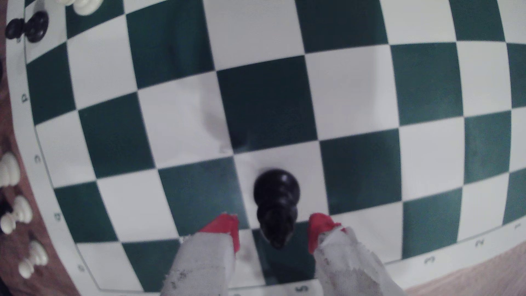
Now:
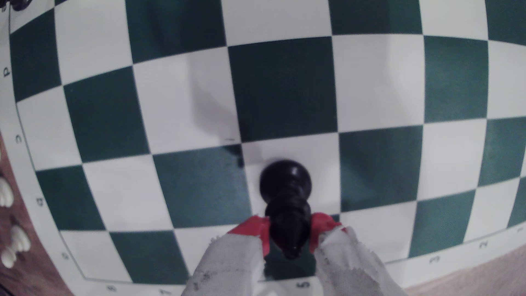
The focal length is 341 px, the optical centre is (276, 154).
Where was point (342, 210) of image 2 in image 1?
[330, 213]
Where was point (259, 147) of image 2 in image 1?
[250, 158]
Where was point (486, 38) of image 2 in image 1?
[454, 39]
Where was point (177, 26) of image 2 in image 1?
[173, 56]
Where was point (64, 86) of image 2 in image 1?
[79, 111]
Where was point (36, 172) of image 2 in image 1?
[54, 189]
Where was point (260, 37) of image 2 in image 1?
[243, 61]
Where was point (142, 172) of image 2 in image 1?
[149, 185]
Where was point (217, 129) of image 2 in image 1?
[212, 144]
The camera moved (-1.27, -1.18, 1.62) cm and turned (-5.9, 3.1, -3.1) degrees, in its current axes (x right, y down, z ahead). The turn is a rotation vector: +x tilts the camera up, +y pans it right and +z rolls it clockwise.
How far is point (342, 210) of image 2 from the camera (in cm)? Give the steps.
Same point in image 1: (330, 213)
Lens distortion: small
With the camera's turn undone = (330, 213) rotated by (5.9, -3.1, 3.1) degrees = (308, 179)
Shift in x = 308 - 342 = -34 px
Pixels from centre = 308 - 276 = 32 px
Depth = (focal length * move right - pixels from centre * move ahead) / shift = (341 * (-1.27) - 32 * 1.62) / (-34) = (-433.07 - 51.84) / (-34) = -484.91 / (-34) = 14.3 cm
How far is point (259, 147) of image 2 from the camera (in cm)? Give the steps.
Same point in image 1: (250, 158)
Lens distortion: small
With the camera's turn undone = (250, 158) rotated by (5.9, -3.1, 3.1) degrees = (232, 121)
Shift in x = 232 - 259 = -27 px
Pixels from centre = 232 - 276 = -44 px
Depth = (focal length * move right - pixels from centre * move ahead) / shift = (341 * (-1.27) - (-44) * 1.62) / (-27) = (-433.07 - (-71.28)) / (-27) = -361.79 / (-27) = 13.4 cm
